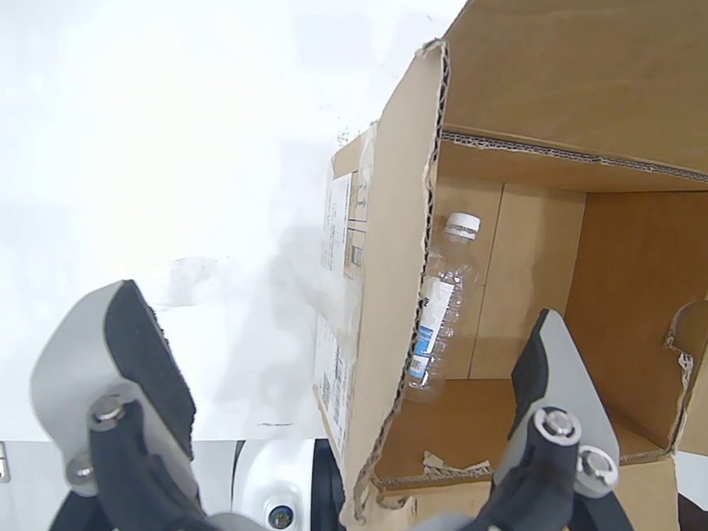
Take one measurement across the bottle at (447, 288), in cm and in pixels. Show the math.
Physical size ≈ 18.0 cm
Edge pixels: (428, 400), (461, 212)
Size in pixels = √((461 − 428)² + (400 − 212)²) = 191 px
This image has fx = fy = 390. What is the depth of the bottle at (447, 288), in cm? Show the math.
Depth = focal length × physical size ÷ size in pixels = 390 × 18.0 ÷ 191 = 36.8 cm
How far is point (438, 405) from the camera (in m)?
0.372
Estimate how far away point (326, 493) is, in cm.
76.7
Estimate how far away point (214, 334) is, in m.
0.375
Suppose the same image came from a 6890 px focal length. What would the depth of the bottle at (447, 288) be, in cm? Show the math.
Depth = focal length × physical size ÷ size in pixels = 6890 × 18.0 ÷ 191 = 649.3 cm
